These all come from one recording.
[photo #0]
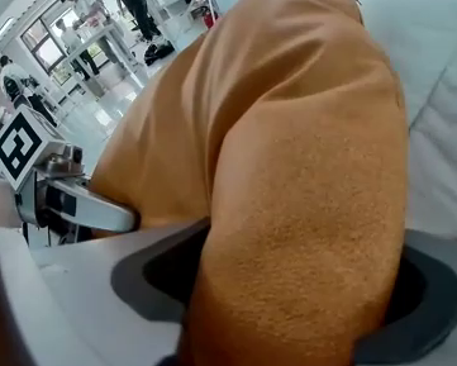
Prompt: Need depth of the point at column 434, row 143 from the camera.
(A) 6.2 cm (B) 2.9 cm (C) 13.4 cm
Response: C

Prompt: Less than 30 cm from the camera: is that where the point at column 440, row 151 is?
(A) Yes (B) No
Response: A

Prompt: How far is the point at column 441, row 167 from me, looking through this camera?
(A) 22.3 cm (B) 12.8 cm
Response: B

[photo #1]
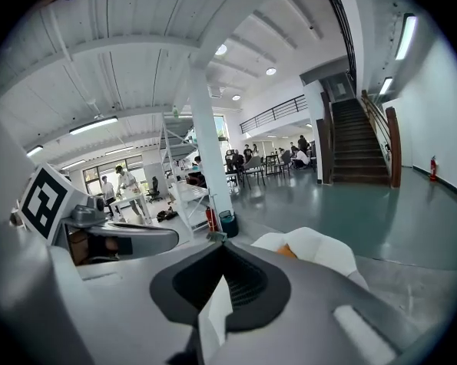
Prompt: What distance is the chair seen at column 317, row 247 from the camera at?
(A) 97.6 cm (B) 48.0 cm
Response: B

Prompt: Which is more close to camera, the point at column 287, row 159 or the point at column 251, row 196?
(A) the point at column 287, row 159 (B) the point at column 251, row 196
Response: B

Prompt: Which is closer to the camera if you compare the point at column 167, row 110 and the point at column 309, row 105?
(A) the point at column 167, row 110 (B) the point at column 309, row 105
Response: B

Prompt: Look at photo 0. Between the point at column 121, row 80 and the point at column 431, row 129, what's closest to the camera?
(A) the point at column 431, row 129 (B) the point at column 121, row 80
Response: A

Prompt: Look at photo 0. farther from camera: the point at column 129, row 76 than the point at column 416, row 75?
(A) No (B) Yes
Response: B

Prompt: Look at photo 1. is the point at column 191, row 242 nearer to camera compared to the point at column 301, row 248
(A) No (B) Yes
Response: A

